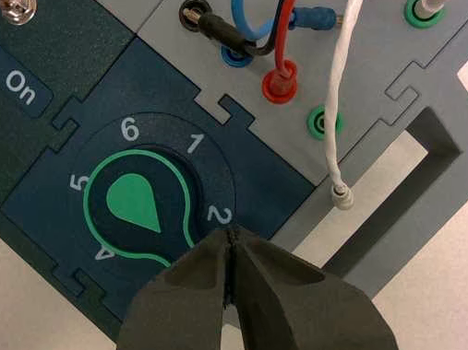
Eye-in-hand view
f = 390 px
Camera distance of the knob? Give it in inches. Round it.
6 inches.

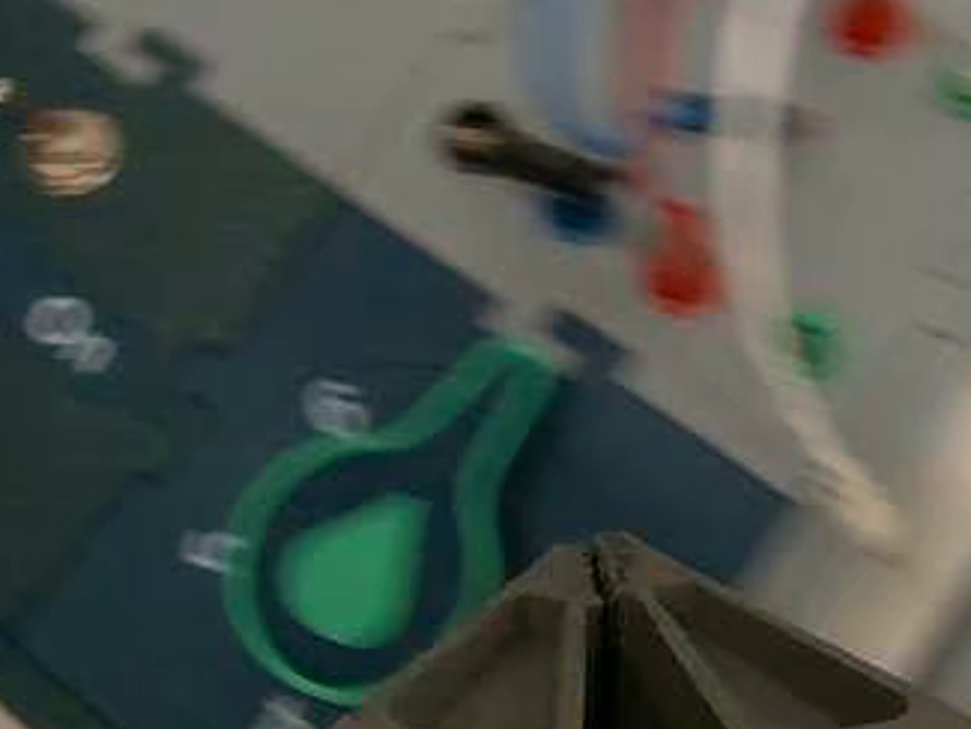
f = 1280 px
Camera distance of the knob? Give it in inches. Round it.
8 inches.

